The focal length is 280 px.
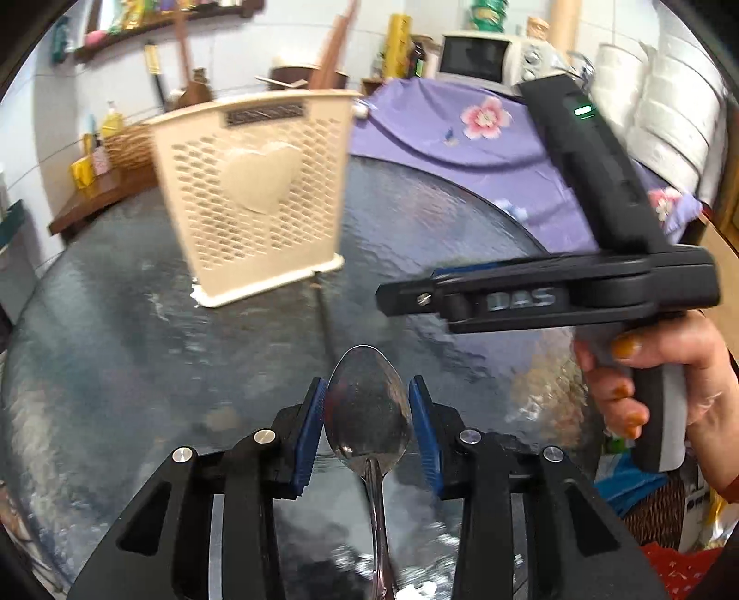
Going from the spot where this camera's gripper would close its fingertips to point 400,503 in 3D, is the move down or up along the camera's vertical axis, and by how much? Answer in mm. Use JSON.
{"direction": "down", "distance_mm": 70}

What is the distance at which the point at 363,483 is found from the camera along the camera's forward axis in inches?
5.28

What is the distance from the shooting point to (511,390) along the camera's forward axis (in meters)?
0.18

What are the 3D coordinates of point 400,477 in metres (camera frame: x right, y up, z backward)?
(0.017, -0.093, -0.138)

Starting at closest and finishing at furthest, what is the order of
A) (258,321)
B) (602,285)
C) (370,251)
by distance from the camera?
(602,285) → (258,321) → (370,251)

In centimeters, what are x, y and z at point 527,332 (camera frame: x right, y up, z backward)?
(14.3, -2.0, -22.8)

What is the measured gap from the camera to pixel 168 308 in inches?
8.13

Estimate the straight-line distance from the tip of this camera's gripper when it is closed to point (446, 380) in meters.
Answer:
0.08

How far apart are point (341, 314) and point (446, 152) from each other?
2.339 feet

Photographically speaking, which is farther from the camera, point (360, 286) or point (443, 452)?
point (360, 286)

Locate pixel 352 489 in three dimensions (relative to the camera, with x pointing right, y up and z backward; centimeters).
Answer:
(-0.9, -9.7, -13.1)

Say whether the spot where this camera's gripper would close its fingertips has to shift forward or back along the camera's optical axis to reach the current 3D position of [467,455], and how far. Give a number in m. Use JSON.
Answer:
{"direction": "back", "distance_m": 0.059}

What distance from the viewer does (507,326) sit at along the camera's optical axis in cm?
8.8

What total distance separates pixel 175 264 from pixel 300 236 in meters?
0.16

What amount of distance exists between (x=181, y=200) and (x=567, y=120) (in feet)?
0.68

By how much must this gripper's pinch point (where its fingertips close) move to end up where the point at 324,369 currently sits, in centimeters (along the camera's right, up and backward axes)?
(-3.0, -0.4, -5.4)

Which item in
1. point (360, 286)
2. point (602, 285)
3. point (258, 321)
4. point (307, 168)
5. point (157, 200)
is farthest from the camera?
point (157, 200)

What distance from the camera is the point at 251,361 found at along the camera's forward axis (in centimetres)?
18.2

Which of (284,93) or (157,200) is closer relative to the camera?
(284,93)

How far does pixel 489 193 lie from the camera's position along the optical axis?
65.7cm

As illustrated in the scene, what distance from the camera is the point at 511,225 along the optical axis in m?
0.39

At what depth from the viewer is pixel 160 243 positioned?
0.905ft

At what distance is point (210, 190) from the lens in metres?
0.15

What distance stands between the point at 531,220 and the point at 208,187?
689 mm

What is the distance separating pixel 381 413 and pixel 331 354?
89 mm

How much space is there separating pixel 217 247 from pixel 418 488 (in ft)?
0.67

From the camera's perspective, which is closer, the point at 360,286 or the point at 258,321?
the point at 258,321
